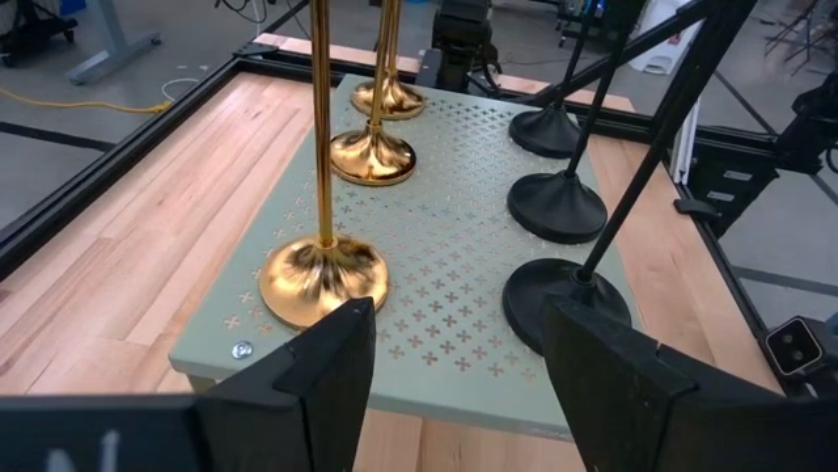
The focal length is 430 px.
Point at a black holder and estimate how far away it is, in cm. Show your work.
Location: (557, 207)
Edge pixels: (508, 207), (605, 207)
Span in the image = 605 - 508 = 97 px
Real span ~ 6.9 cm
Depth = focal length * real span / span in the image = 430 * 6.9 / 97 = 30.6 cm
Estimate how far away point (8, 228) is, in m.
0.40
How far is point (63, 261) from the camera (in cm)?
39.8
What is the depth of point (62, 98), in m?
2.05
